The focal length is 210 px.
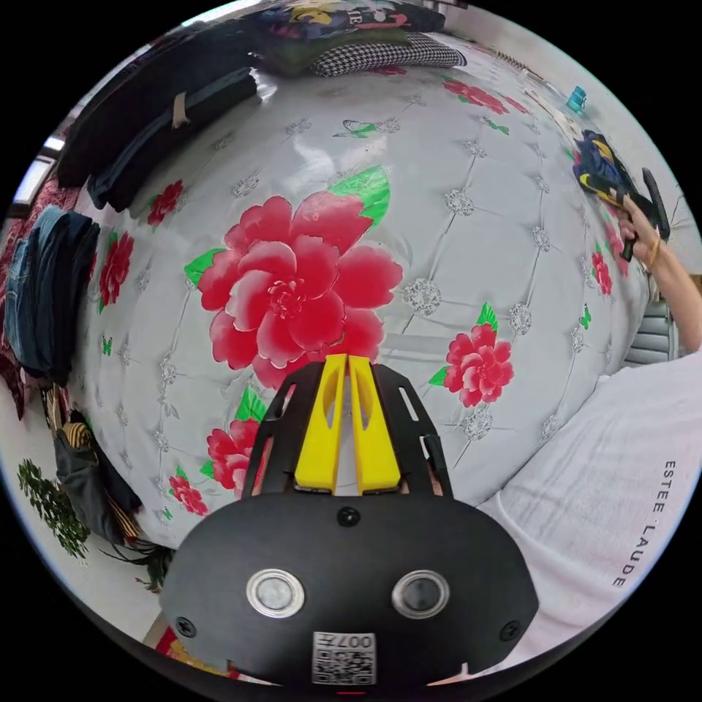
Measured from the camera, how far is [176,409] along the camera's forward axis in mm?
223

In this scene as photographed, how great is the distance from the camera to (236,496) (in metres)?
0.231

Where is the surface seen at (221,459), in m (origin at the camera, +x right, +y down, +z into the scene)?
(-0.182, 0.141, 0.227)

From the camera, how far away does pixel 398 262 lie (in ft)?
0.633

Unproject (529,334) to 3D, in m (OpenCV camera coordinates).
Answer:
(0.214, -0.027, 0.196)

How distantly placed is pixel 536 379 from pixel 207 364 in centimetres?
41.3

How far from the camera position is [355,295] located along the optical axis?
19.8cm

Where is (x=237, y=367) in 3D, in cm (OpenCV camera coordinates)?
(-13.2, 1.2, 21.2)

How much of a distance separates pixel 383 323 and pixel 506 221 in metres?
0.211

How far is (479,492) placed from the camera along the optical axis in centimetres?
20.9

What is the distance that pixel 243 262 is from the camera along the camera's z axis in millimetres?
201

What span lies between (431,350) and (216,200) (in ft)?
1.114

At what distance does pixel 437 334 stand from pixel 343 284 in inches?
4.24

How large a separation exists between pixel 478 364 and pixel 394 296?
118 millimetres

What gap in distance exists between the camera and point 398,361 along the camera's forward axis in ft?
0.665

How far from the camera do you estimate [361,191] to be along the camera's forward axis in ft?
0.612

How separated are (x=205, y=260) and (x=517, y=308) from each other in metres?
0.387

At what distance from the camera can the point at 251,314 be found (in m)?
0.206
